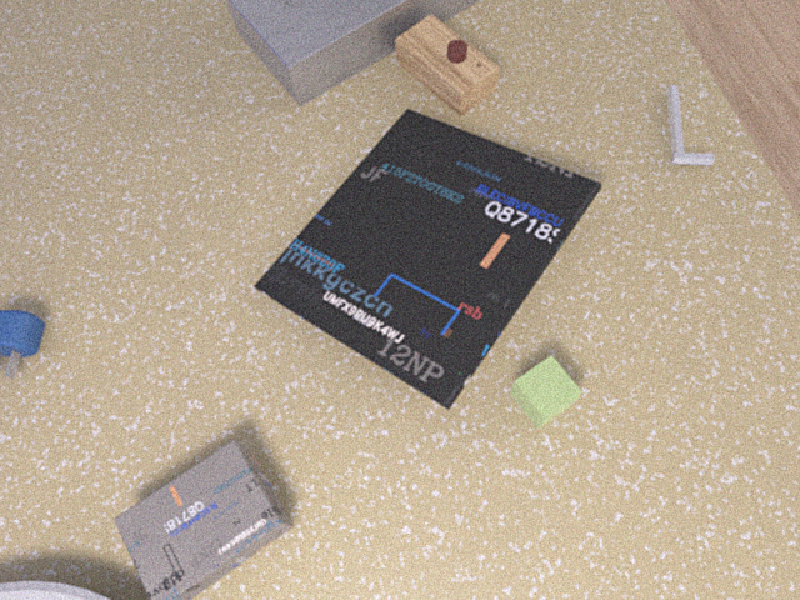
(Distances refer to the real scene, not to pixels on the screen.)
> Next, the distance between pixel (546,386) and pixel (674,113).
around 23.4 cm
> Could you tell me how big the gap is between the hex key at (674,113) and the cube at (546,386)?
around 17.7 cm
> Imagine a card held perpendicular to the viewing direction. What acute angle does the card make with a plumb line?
around 66 degrees
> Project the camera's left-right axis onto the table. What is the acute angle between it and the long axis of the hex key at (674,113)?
around 84 degrees
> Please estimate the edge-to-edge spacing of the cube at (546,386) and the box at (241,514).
around 14.8 cm
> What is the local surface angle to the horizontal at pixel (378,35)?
around 90 degrees
